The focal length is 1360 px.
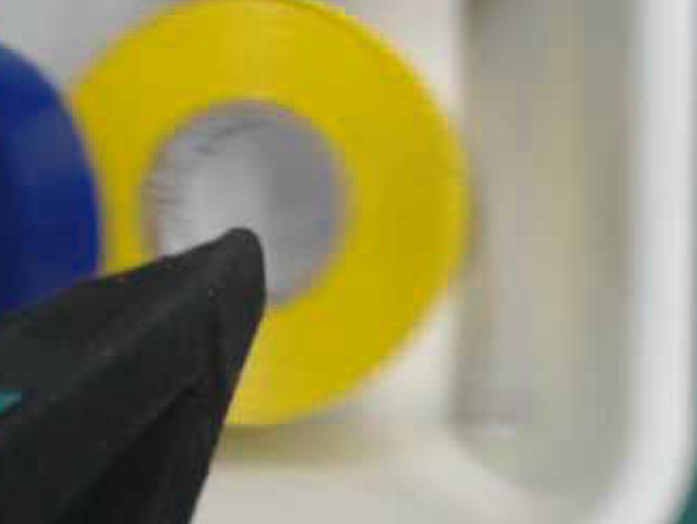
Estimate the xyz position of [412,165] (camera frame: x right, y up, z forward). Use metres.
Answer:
(0.011, 0.016, 0.227)

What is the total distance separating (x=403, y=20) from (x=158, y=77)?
4.6cm

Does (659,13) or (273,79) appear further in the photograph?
(273,79)

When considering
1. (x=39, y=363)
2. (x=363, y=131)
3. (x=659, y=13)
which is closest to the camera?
(x=39, y=363)

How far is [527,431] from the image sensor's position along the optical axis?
24.0 cm

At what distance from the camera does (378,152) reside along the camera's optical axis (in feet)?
0.747

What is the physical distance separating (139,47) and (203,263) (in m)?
0.092

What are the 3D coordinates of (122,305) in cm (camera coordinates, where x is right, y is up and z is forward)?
(-2.2, -0.4, 13.5)

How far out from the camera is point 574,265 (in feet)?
0.764

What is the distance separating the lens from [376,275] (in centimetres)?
22.8

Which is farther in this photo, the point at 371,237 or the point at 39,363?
the point at 371,237

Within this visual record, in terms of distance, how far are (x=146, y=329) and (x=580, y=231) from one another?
0.377ft

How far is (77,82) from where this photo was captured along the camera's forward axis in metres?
0.235

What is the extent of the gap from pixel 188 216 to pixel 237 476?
0.048 meters

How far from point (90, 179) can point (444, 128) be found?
59mm

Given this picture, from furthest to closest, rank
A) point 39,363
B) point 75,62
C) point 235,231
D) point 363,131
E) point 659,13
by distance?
1. point 75,62
2. point 363,131
3. point 659,13
4. point 235,231
5. point 39,363

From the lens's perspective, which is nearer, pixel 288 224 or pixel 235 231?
pixel 235 231

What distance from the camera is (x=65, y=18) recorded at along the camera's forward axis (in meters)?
0.255

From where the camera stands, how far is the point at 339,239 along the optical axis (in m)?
0.230

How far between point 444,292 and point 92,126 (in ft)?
0.223

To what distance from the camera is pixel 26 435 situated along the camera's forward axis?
0.357 ft

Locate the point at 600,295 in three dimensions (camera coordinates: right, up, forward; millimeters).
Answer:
(41, -5, 220)

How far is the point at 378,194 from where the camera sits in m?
0.228
